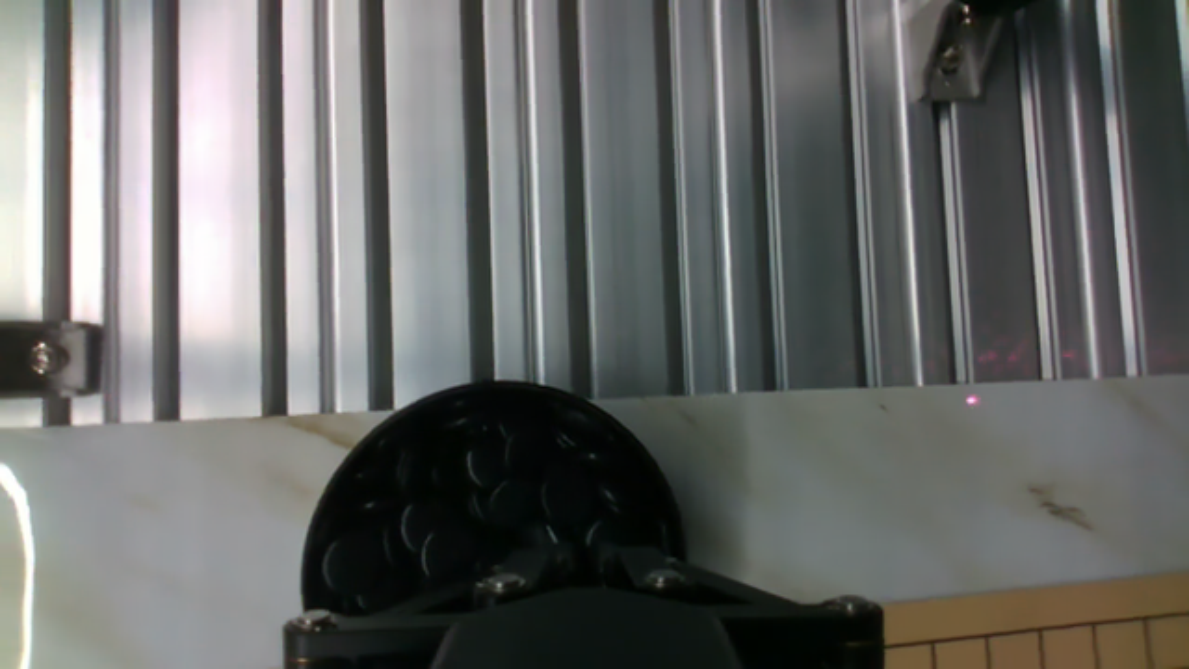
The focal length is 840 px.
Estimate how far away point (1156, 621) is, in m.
0.357
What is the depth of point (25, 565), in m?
0.316
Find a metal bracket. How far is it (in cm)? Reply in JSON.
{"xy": [51, 352], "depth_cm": 31.4}
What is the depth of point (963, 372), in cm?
36.1
